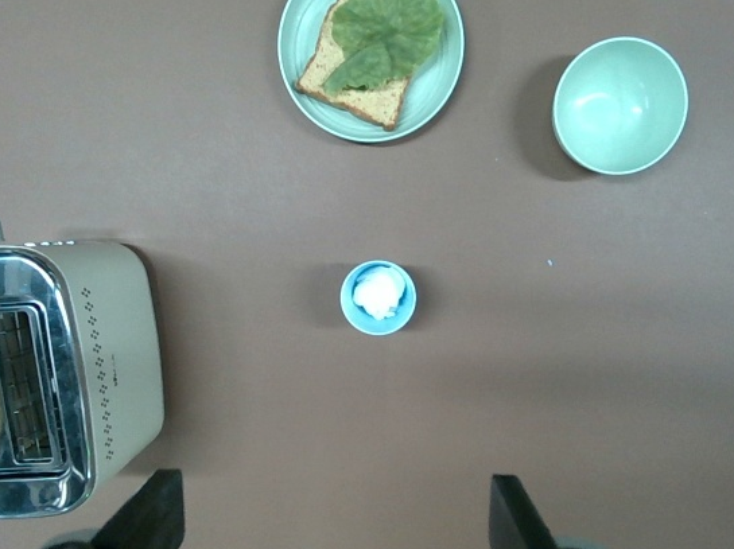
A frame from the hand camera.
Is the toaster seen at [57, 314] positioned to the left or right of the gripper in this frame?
Left.

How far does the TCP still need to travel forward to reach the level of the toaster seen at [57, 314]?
29.0cm.

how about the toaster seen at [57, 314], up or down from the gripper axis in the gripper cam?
Up.

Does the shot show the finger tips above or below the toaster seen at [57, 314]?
Below.

